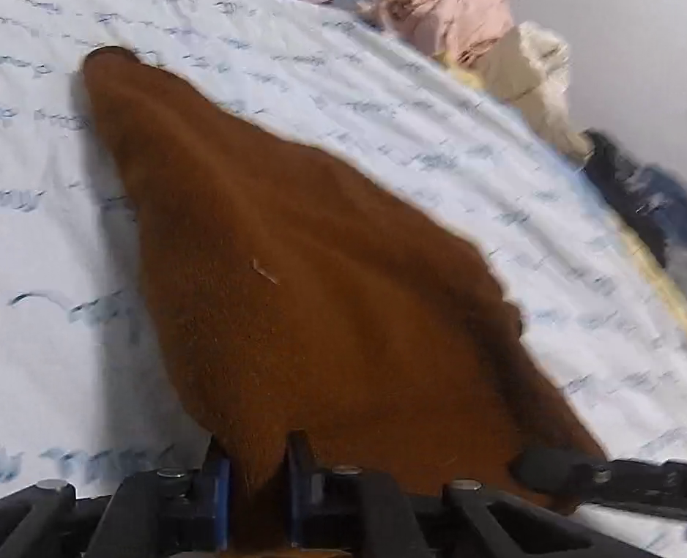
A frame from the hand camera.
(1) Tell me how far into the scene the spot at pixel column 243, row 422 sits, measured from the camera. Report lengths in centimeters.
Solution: 14.1 cm.
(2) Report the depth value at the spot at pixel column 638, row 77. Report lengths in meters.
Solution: 1.869 m.
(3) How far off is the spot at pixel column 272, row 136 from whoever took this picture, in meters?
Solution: 0.310 m.
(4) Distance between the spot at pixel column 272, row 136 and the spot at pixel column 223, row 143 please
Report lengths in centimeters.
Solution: 4.6 cm.
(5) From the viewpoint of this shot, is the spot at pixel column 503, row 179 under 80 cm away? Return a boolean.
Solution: True
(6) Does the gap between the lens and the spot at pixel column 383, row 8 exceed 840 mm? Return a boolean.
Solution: True
